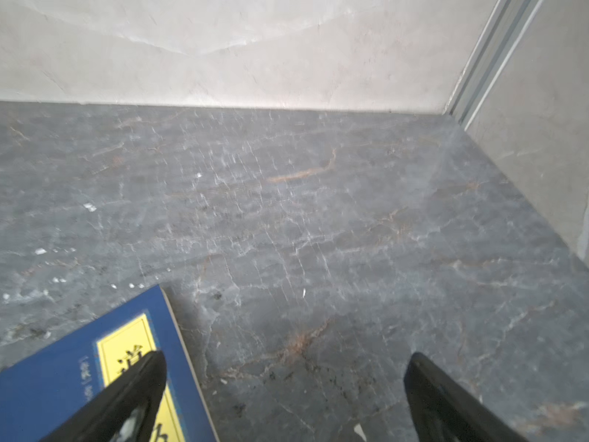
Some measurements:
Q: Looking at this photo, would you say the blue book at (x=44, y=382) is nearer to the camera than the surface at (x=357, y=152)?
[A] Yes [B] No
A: A
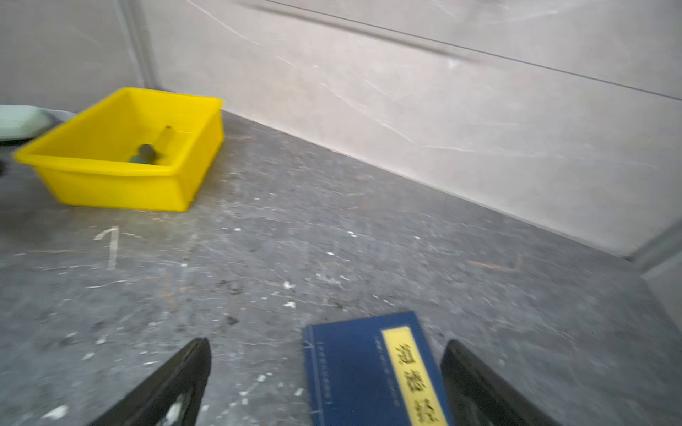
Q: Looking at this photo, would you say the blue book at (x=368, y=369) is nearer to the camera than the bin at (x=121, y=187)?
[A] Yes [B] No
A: A
